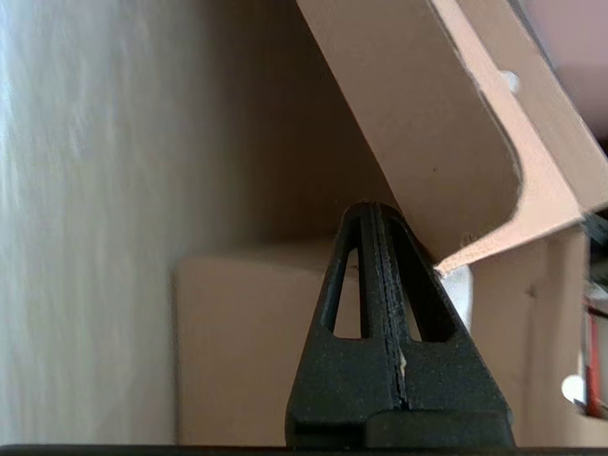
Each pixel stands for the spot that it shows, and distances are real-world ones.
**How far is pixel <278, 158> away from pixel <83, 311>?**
That's roughly 15.0 cm.

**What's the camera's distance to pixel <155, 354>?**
The camera is 21.4 cm from pixel <155, 354>.

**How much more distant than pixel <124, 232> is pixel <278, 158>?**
That's about 8.0 cm.

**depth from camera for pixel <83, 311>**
Somewhere near 18.9 cm.

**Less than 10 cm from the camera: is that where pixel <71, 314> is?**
no

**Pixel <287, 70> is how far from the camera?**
Close to 29.7 cm.

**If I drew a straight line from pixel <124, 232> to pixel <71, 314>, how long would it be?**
roughly 4.3 cm

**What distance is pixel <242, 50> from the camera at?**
Close to 26.8 cm.

